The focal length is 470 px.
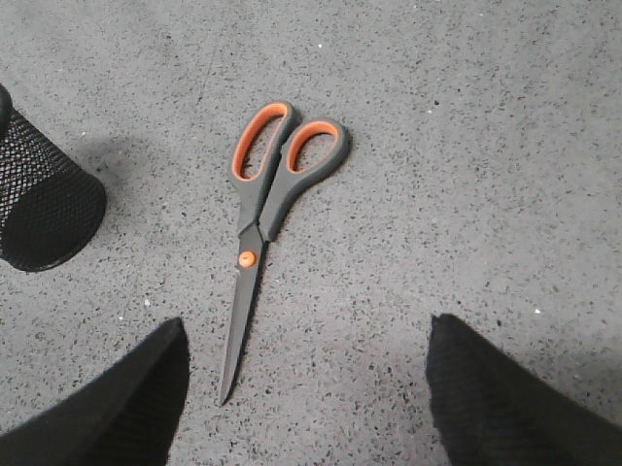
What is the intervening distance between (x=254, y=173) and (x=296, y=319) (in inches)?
4.32

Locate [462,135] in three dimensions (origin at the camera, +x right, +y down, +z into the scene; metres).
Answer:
(0.092, -0.054, 0.297)

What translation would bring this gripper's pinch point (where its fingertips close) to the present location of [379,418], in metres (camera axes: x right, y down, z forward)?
(0.030, 0.062, 0.112)

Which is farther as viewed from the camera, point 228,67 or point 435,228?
point 228,67

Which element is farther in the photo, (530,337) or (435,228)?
(435,228)

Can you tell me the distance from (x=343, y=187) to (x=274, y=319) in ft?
0.30

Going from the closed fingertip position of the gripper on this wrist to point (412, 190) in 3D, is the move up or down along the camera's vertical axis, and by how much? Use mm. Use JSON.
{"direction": "up", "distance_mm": 51}

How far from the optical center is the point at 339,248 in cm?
28.0

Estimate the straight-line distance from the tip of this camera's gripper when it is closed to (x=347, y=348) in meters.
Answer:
0.14

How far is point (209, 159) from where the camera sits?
34.0cm

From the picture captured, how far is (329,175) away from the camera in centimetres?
30.8

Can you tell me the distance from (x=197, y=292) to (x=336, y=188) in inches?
4.21

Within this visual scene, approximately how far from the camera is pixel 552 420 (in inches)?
2.79

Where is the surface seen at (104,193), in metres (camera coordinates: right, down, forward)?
(-0.152, -0.021, 0.347)

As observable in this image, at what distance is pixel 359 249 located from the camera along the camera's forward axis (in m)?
0.28

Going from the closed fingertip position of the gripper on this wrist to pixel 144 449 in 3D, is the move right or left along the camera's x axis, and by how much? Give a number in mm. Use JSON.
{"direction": "left", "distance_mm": 31}

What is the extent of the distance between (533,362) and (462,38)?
0.23 m

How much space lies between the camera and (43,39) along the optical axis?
0.47 m

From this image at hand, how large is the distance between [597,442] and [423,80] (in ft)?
0.97

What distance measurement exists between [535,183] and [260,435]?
0.20m

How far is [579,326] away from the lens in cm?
22.7

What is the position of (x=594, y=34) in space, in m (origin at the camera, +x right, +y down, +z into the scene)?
(0.181, -0.122, 0.310)

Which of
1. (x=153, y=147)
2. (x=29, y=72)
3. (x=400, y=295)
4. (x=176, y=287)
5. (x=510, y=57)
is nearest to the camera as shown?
(x=400, y=295)

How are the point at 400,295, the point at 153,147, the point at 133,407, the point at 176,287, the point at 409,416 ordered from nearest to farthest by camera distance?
the point at 133,407
the point at 409,416
the point at 400,295
the point at 176,287
the point at 153,147

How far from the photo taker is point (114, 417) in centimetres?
7.3

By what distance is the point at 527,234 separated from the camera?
0.838 ft

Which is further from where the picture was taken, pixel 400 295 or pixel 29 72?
pixel 29 72
